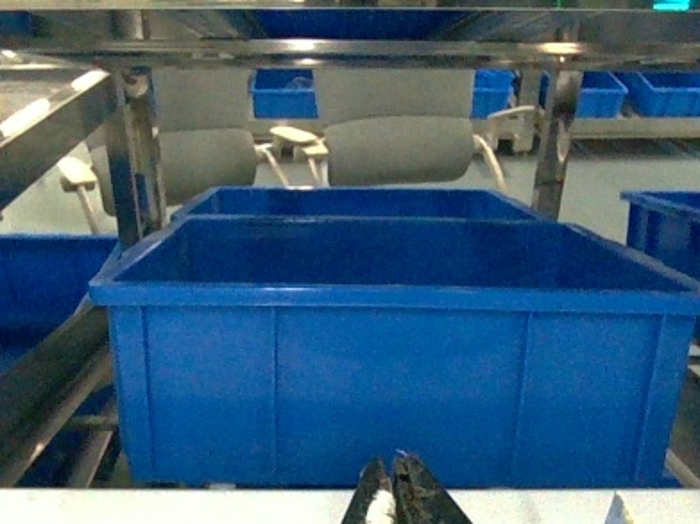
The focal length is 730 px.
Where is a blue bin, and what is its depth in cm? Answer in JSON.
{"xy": [292, 351], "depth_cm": 54.4}
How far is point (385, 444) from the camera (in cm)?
57.1
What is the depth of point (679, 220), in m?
0.981
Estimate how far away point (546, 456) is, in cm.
57.6
